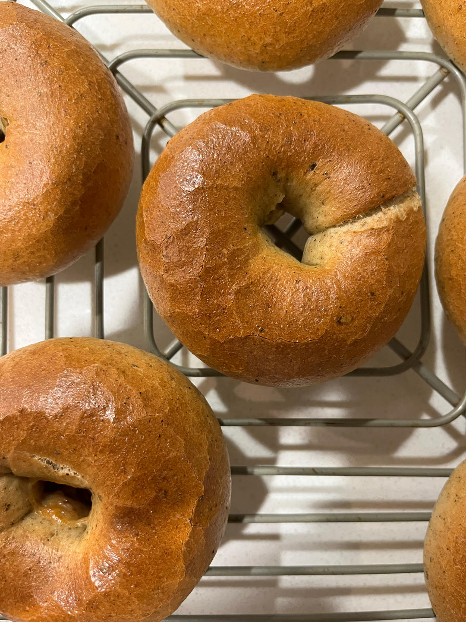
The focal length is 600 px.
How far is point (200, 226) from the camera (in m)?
0.201
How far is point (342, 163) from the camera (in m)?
0.206
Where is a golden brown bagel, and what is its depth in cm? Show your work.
Position in the image: (260, 277)
Edge pixels: (190, 125), (369, 354)
Span in the image = √((369 − 190)² + (354 − 125)²) = 291 px
Physical span ≈ 10.0 cm
Depth = focal length × physical span ÷ span in the image = 600 × 10.0 ÷ 291 = 20.6 cm
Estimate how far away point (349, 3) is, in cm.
21.7
